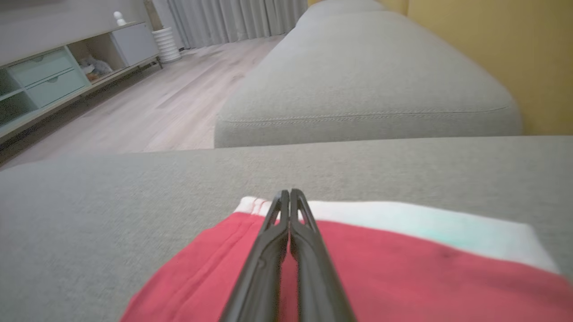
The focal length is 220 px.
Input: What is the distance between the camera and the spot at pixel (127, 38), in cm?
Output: 202.8 cm or so.
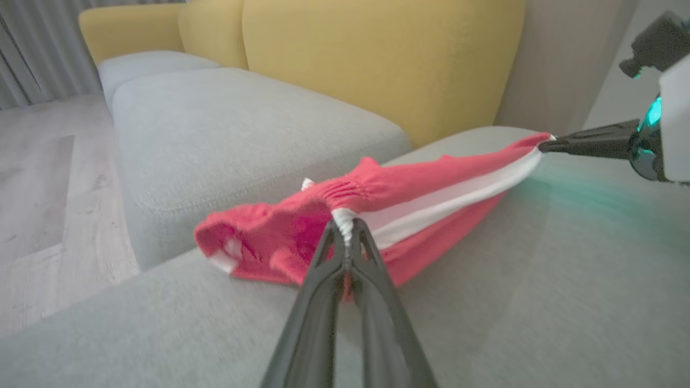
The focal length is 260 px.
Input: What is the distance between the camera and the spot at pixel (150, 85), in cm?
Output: 85.6 cm or so.
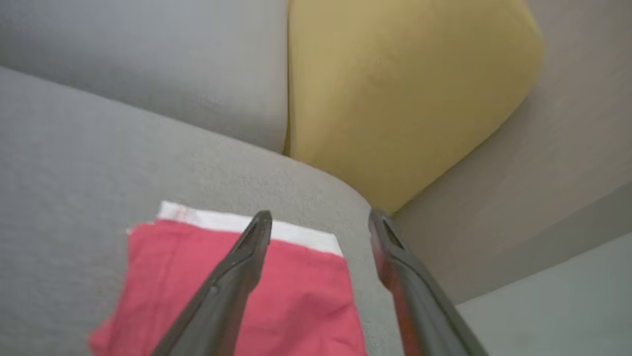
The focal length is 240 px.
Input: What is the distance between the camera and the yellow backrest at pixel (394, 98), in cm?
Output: 37.5 cm or so.
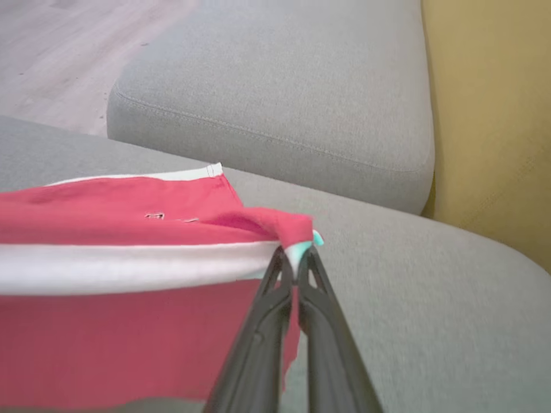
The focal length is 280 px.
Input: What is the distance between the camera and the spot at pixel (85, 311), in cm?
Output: 17.9 cm or so.
